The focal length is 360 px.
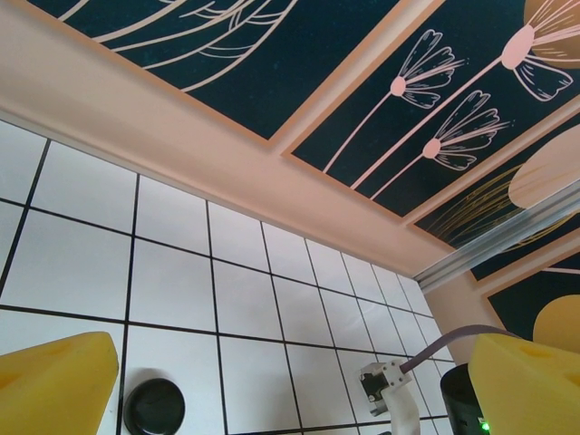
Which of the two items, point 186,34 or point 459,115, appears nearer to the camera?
point 186,34

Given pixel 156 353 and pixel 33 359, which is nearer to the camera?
pixel 33 359

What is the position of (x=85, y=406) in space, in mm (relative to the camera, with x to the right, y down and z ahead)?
(-48, 44, 84)

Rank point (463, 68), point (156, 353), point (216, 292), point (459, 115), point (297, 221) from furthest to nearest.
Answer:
point (297, 221), point (459, 115), point (463, 68), point (216, 292), point (156, 353)

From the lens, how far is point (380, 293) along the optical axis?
0.71 m

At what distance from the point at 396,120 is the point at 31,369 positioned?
0.52 meters

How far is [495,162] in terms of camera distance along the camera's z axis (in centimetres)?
63.7

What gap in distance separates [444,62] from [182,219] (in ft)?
1.28

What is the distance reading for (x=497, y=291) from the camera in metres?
0.81

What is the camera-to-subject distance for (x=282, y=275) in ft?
1.74

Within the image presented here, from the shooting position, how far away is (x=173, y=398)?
0.30 metres

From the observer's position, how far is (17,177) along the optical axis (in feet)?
1.11

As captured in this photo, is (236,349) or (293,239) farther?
(293,239)

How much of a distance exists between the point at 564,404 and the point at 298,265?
0.51 meters

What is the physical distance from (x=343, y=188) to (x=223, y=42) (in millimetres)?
310

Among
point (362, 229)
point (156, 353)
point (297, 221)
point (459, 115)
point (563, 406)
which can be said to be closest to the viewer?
point (563, 406)

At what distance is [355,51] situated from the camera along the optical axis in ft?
1.38

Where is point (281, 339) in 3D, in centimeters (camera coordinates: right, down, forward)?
(-0.9, 15.2, 45.3)

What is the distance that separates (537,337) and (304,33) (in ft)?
2.46

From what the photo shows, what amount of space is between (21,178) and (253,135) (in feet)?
0.87

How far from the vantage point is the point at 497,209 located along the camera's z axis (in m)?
0.76

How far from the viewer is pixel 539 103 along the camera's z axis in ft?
1.79

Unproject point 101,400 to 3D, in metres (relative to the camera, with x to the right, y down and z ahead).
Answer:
(-0.048, 0.046, 0.091)
